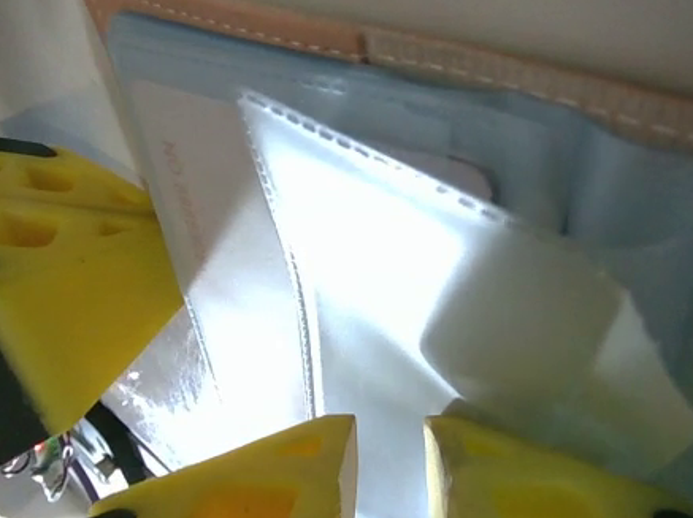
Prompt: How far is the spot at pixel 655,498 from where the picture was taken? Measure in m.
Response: 0.066 meters

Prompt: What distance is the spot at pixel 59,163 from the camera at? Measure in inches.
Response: 5.2 inches

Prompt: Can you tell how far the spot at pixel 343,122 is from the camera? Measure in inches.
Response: 2.9 inches

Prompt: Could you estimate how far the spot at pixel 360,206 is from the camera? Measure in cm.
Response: 7.8 centimeters

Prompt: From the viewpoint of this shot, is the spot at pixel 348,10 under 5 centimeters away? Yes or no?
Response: no

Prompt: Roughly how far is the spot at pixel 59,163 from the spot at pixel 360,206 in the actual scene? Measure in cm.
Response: 8.3 centimeters

